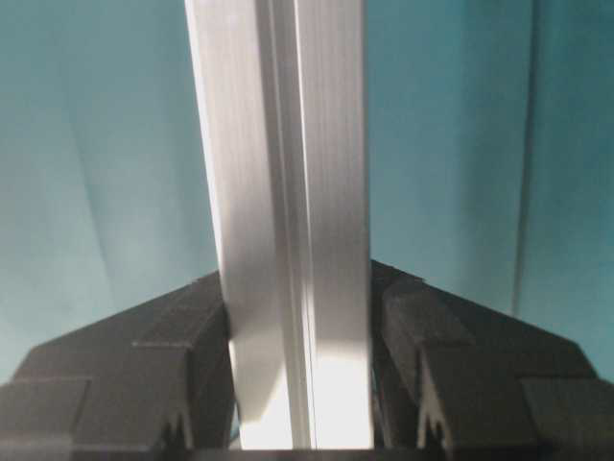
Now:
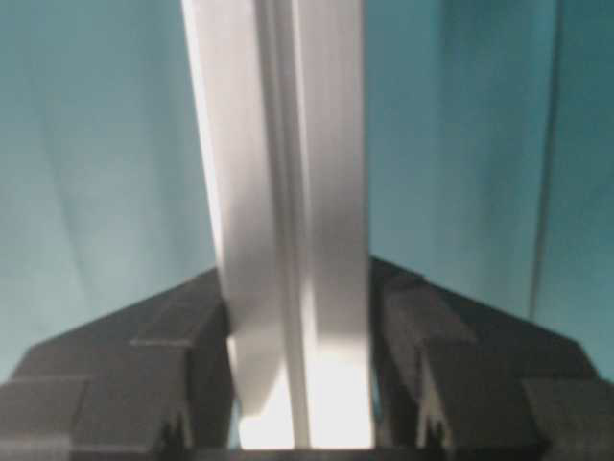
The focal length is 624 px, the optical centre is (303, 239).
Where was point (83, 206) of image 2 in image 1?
[110, 204]
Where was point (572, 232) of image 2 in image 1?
[550, 233]
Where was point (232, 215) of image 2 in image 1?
moved
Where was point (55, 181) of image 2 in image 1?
[86, 182]
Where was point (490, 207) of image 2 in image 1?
[475, 209]
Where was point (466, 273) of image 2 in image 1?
[455, 270]
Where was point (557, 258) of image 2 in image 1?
[537, 257]
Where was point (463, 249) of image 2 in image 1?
[452, 247]
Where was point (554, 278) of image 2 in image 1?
[535, 275]
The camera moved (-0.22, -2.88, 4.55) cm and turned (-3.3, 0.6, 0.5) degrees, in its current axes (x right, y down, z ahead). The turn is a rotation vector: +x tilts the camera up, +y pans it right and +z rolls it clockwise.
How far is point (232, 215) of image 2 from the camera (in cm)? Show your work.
In image 1: it moved, so can't triangulate
Depth by eye ≈ 11.3 cm
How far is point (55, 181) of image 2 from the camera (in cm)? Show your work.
In image 1: (86, 182)
Lens distortion: small
Without the rotation = (86, 182) rotated by (3.3, -0.6, -0.5) degrees = (76, 147)
Disparity in y = 147 - 181 = -34 px
Pixels from centre = 147 - 239 = -92 px
Depth = (focal length · move down - pixels from centre · move ahead) / disparity = (624 · (-2.88) - (-92) · 4.55) / (-34) = (-1797.12 - (-418.6)) / (-34) = -1378.52 / (-34) = 40.5 cm
